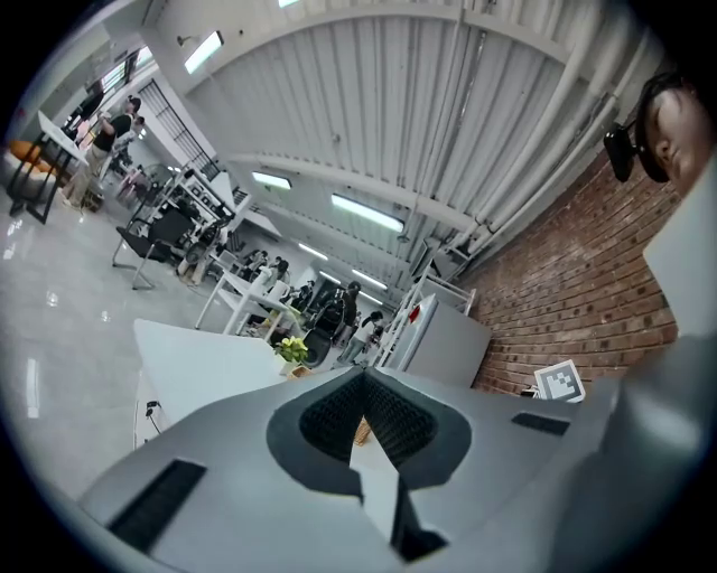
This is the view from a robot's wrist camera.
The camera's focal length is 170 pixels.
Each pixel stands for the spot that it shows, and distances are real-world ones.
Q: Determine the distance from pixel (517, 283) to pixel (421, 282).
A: 3.0 ft
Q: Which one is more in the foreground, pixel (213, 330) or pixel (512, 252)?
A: pixel (512, 252)
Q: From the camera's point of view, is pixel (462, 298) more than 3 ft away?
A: yes
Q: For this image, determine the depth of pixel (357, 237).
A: 13.7 ft
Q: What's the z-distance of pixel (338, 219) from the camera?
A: 12.6 ft
